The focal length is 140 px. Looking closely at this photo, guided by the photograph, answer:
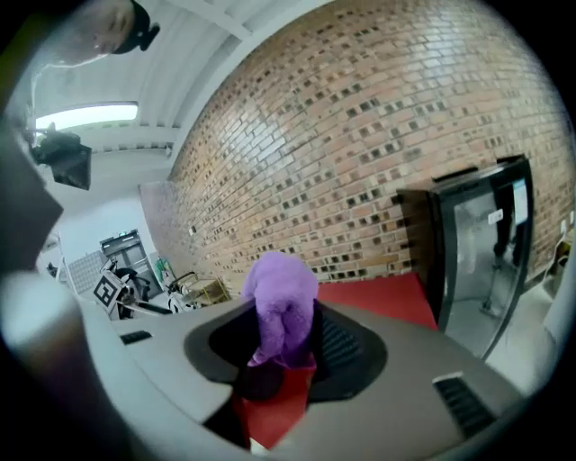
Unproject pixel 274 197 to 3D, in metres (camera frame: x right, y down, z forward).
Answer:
(-0.084, -0.209, 0.902)

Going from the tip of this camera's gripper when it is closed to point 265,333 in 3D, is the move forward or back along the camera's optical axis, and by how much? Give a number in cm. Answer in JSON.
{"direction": "back", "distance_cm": 2.3}

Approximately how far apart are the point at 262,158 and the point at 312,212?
0.499 meters

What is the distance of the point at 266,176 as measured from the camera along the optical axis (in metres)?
0.882

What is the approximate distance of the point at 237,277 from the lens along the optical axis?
1452mm

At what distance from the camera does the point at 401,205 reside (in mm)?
543

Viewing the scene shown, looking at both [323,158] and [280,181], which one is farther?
[280,181]

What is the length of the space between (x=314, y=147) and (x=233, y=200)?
2.550 feet

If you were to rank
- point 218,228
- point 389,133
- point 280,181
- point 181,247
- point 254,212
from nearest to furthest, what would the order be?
point 389,133
point 280,181
point 254,212
point 218,228
point 181,247

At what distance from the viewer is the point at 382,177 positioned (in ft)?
1.841

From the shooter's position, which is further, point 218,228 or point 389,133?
point 218,228

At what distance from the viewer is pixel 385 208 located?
23.42 inches

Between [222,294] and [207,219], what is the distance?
3.460ft

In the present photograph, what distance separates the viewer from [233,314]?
0.065 meters

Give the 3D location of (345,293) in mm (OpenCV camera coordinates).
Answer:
(235, 263, 487)

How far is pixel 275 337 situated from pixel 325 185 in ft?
2.436

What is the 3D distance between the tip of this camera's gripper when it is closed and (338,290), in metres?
0.523

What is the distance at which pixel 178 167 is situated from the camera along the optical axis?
1.519m

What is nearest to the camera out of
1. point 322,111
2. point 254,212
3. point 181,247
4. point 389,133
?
point 389,133

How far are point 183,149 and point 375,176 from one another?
82.51 inches

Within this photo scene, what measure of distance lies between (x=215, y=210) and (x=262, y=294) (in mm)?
1417

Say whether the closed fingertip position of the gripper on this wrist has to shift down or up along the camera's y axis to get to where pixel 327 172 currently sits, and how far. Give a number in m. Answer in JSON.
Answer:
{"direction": "up", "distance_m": 0.358}

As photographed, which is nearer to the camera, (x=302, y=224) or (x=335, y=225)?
(x=335, y=225)

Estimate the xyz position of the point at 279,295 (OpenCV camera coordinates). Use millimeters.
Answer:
(-4, 42, 80)

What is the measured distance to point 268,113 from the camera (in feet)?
2.395

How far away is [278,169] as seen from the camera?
824 mm

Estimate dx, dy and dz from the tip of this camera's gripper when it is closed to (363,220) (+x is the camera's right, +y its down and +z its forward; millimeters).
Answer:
(418, -98, 562)
